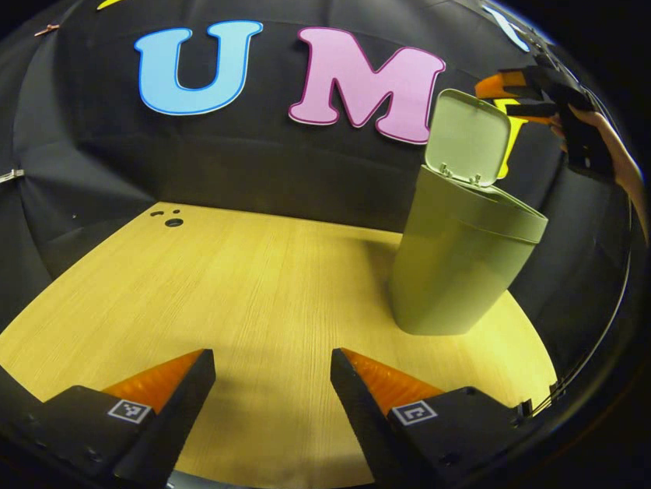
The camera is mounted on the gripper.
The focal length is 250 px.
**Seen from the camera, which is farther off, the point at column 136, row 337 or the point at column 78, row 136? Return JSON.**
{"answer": "point at column 78, row 136"}

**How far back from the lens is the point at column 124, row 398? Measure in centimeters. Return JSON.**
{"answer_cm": 6.3}

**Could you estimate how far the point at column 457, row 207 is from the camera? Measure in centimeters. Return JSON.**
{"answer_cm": 28.9}

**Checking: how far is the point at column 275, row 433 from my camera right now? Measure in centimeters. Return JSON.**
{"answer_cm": 21.9}

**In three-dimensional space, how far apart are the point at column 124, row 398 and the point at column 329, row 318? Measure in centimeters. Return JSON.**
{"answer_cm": 38.9}

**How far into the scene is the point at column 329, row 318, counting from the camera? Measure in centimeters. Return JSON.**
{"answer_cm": 43.4}

